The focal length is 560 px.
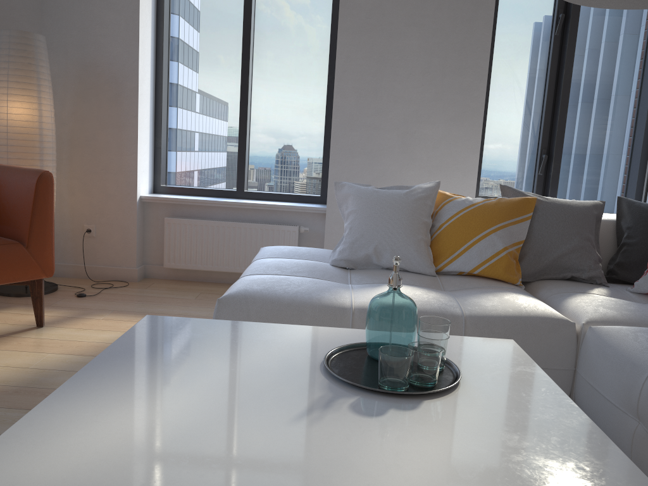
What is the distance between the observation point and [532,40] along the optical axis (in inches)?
161

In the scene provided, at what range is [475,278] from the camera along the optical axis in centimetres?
257

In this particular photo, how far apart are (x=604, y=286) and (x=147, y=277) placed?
9.74 feet

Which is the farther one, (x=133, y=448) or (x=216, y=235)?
(x=216, y=235)

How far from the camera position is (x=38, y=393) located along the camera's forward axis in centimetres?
210

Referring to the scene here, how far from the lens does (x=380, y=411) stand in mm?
1127

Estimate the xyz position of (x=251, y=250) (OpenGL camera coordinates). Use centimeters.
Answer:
(-51, -5, -393)

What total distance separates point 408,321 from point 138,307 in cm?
235

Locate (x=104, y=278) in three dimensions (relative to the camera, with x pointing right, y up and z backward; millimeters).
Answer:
(-1533, -246, -3923)

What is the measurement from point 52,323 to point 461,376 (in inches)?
93.3

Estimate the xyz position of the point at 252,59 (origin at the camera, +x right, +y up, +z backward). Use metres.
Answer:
(-0.53, 1.35, -4.14)

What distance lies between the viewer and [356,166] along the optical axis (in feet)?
12.4

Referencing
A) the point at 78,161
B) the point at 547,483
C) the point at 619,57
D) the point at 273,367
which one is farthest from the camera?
the point at 619,57

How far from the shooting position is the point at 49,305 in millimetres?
3241

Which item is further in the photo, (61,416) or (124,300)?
(124,300)

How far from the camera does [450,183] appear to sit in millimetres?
3787

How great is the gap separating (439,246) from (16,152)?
8.06 ft

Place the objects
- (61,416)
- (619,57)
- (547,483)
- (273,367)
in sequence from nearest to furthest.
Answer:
(547,483)
(61,416)
(273,367)
(619,57)

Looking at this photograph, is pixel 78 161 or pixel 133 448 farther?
pixel 78 161

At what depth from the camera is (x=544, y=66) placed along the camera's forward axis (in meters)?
4.11

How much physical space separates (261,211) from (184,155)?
798 millimetres

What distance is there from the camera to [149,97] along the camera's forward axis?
13.0 feet

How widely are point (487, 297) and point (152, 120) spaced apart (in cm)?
285
